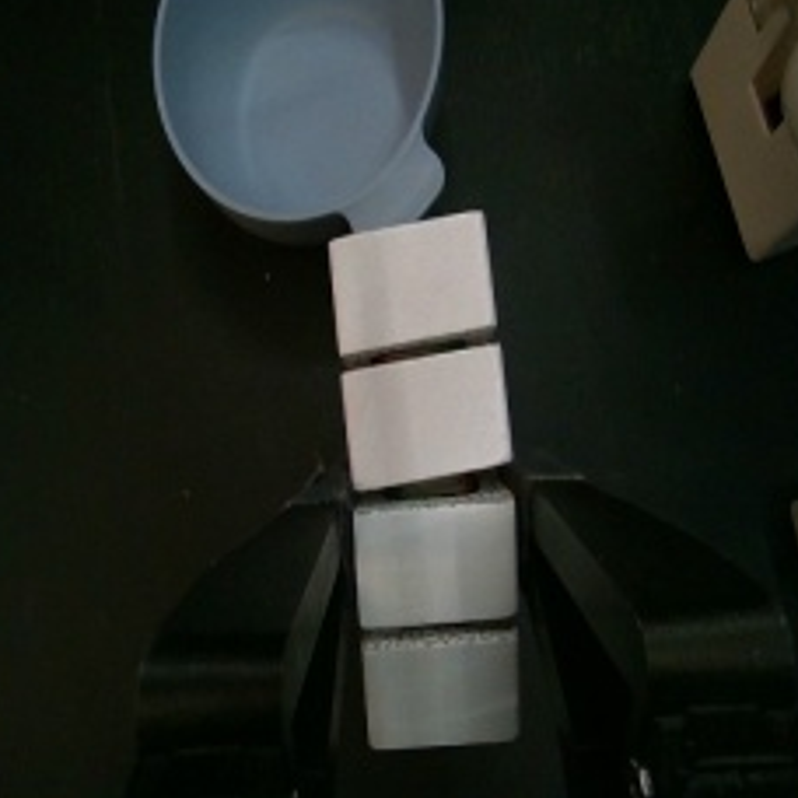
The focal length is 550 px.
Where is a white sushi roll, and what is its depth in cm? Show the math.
Location: (421, 400)
Endpoints: (347, 431), (505, 405)
Size in pixels = sqrt((505 - 347)^2 + (431 - 405)^2) = 160 px
Actual size ≈ 3.3 cm
Depth = focal length * actual size / size in pixels = 550 * 3.3 / 160 = 11.3 cm
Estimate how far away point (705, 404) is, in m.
0.233
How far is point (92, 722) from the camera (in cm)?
23.8
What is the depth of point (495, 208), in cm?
25.4
